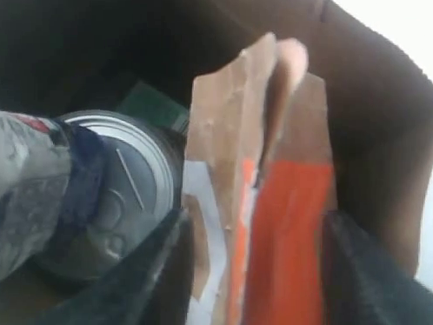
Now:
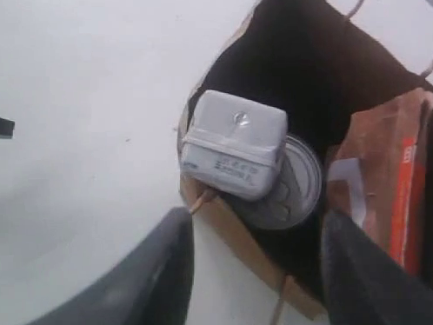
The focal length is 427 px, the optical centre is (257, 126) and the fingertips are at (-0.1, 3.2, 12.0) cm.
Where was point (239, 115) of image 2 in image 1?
out of view
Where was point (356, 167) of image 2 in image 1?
[206, 177]
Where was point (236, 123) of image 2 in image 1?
out of view
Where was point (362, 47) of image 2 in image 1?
out of view
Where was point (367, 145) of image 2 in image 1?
[216, 142]
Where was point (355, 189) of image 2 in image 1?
[209, 214]
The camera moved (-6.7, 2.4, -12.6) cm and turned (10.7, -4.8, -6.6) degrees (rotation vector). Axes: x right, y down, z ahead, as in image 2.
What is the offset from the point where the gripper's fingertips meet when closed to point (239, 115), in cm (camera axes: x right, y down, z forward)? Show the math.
Same point in image 1: out of view, so can't triangulate
Estimated depth ≈ 22.2 cm
Right of the camera = (x − centre x) × depth ÷ focal length = (239 − 257) × 22.2 ÷ 427 = -0.9 cm
Down from the camera = (y − centre y) × depth ÷ focal length = (115 − 126) × 22.2 ÷ 427 = -0.6 cm
Offset = (right, down, depth) − fingertips = (-0.9, -0.6, 22.2) − (-0.1, 3.2, 12.0) = (-0.8, -3.8, 10.2) cm
Between the fingers? no
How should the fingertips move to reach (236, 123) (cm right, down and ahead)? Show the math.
Same point in image 1: out of view, so can't triangulate
Estimated depth ≈ 22.1 cm
Right of the camera = (x − centre x) × depth ÷ focal length = (236 − 257) × 22.1 ÷ 427 = -1.1 cm
Down from the camera = (y − centre y) × depth ÷ focal length = (123 − 126) × 22.1 ÷ 427 = -0.2 cm
Offset = (right, down, depth) − fingertips = (-1.1, -0.2, 22.1) − (-0.1, 3.2, 12.0) = (-1.0, -3.4, 10.1) cm
Between the fingers? no
